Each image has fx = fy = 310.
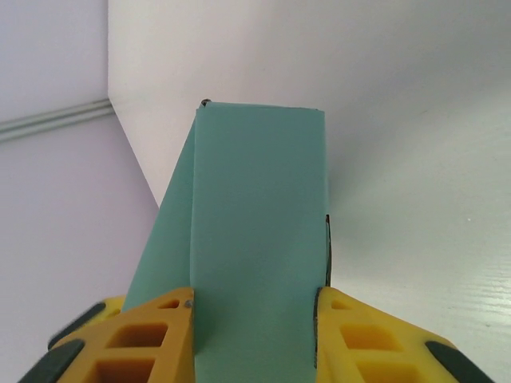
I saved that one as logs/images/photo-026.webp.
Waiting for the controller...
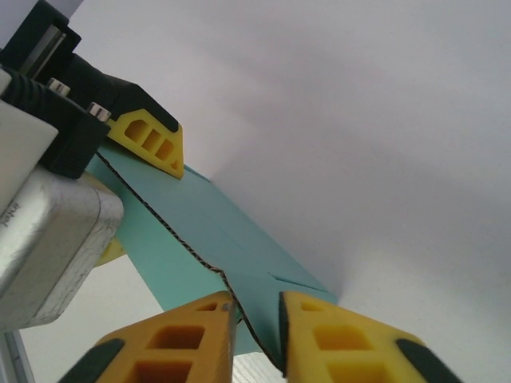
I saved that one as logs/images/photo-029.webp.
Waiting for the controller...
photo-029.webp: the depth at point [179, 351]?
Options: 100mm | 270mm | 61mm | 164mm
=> 61mm
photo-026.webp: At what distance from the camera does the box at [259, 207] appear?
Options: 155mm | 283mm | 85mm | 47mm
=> 85mm
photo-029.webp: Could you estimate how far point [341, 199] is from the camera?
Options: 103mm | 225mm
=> 225mm
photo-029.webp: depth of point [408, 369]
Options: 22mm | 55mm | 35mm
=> 55mm
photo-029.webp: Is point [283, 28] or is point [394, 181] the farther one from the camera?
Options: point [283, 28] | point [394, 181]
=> point [283, 28]
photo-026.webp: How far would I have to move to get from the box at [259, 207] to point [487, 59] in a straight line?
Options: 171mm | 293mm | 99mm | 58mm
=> 99mm
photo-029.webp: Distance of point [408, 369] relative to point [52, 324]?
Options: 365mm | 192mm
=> 365mm
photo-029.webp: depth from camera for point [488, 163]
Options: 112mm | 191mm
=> 191mm
